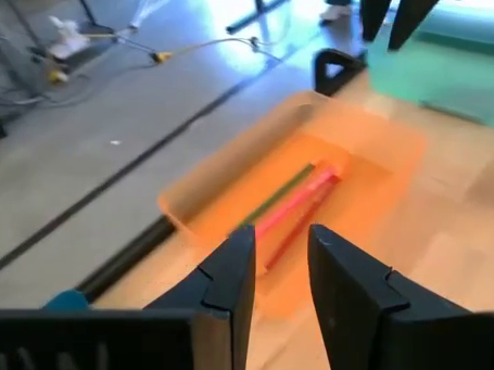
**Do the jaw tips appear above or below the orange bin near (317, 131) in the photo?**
below

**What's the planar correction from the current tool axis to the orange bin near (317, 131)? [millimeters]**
86 to the right, 44 down

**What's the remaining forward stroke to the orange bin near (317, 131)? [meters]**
0.406

